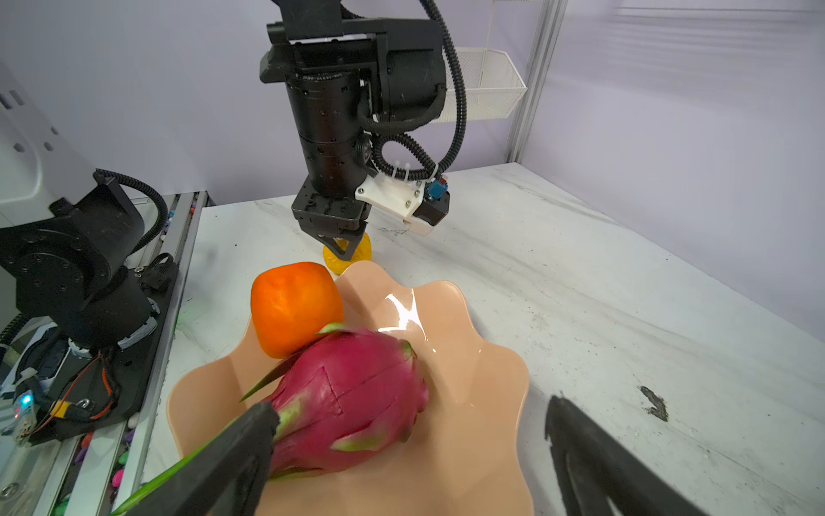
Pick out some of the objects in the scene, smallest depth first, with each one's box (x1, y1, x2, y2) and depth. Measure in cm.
pink dragon fruit: [253, 325, 428, 479], 17.7 cm
peach scalloped bowl: [168, 261, 533, 516], 21.7 cm
orange persimmon: [251, 262, 344, 358], 22.3 cm

